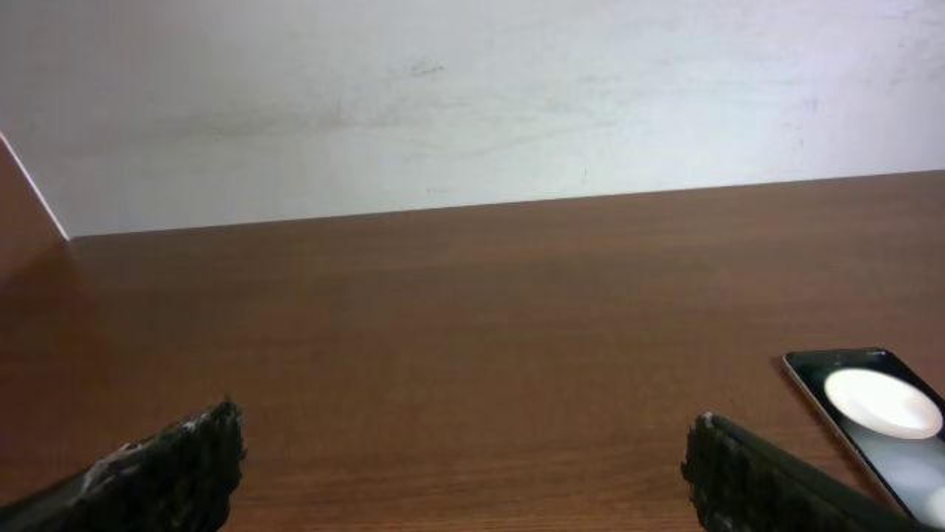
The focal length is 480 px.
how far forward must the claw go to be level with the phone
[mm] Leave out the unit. 157
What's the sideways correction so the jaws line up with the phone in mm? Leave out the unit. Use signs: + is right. 249
